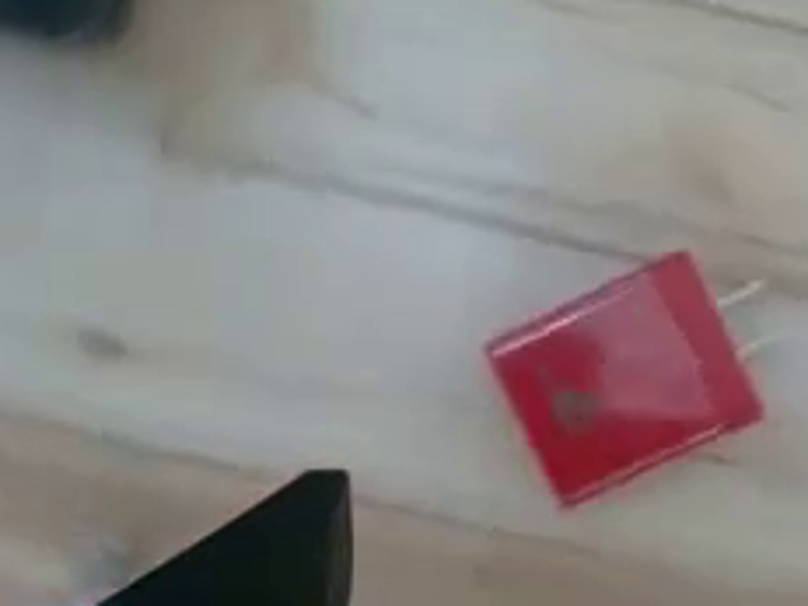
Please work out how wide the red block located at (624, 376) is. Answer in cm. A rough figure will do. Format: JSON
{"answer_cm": 6}

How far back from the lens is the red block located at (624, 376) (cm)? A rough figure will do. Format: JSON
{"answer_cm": 28}

